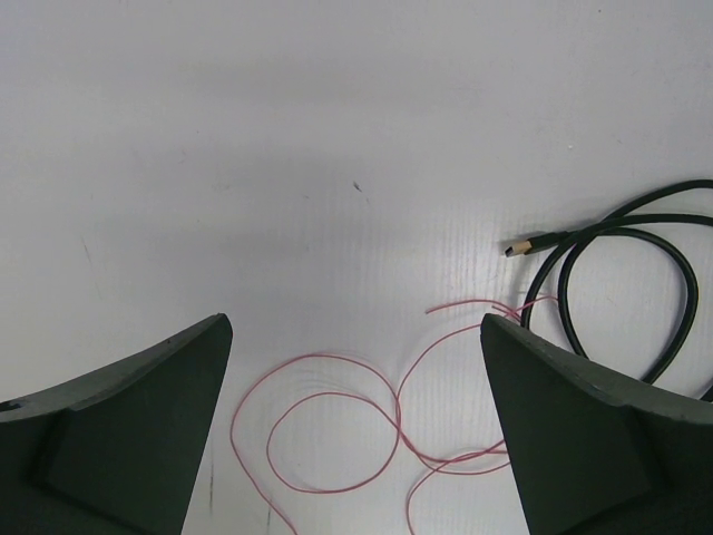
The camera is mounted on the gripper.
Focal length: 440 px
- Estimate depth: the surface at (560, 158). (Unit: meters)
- Roughly 0.270m from the viewpoint.
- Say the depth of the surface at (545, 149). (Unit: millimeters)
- I'd estimate 270mm.
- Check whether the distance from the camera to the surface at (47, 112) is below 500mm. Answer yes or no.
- yes
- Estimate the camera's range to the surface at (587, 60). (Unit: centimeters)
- Maybe 26.5cm.
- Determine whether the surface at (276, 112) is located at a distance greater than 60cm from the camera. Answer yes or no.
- no
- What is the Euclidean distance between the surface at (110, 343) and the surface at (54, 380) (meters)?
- roughly 0.049m
